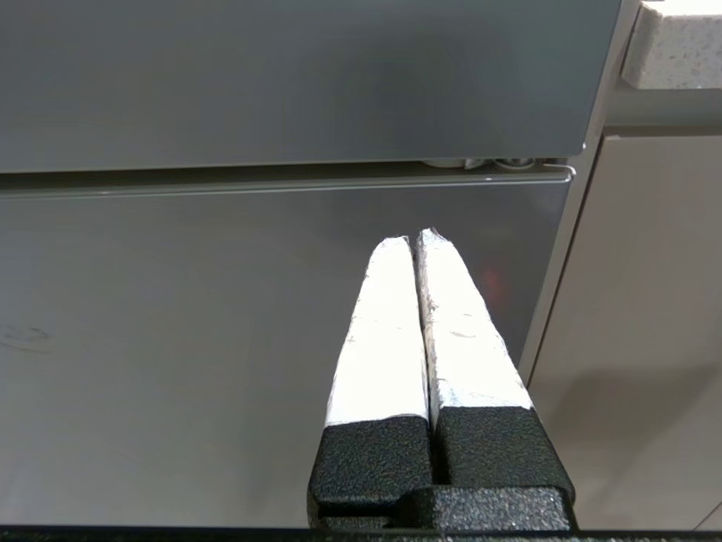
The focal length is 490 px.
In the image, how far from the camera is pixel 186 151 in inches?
9.47

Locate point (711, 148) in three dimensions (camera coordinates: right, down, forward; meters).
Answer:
(0.239, -0.083, 0.328)

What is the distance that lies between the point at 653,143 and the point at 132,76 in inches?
12.46

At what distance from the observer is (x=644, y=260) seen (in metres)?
0.39

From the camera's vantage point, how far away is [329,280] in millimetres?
293

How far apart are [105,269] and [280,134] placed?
0.437 feet

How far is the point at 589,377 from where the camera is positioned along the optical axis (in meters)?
0.49

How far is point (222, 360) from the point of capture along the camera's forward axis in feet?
1.10

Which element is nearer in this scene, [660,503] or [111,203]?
[111,203]

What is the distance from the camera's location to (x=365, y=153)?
0.24 metres

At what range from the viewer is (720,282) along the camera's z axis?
1.341 feet

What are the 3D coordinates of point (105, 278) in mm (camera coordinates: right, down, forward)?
(-148, 4, 285)

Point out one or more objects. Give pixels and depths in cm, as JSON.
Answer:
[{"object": "pale cabinet door", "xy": [699, 301], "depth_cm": 42.2}]

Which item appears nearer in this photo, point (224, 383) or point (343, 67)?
point (343, 67)

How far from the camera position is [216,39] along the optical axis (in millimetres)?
212

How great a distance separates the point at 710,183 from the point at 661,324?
0.15 meters

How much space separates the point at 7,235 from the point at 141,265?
69 mm
